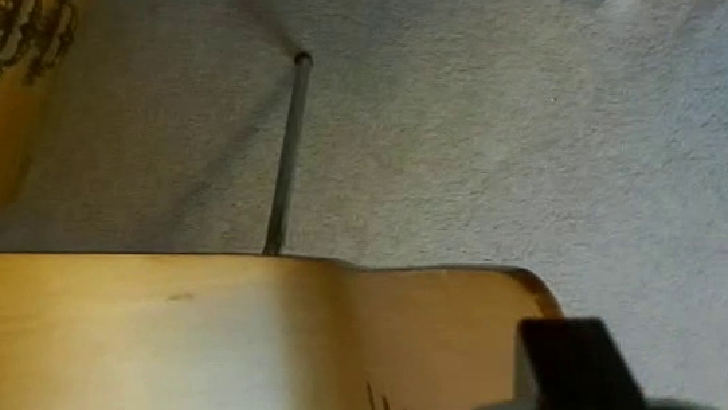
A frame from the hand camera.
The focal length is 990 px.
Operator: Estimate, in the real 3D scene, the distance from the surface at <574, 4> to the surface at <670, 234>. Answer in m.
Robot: 0.302
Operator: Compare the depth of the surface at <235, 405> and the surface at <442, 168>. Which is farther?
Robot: surface at <442, 168>
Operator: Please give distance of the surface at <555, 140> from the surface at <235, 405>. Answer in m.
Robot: 0.561
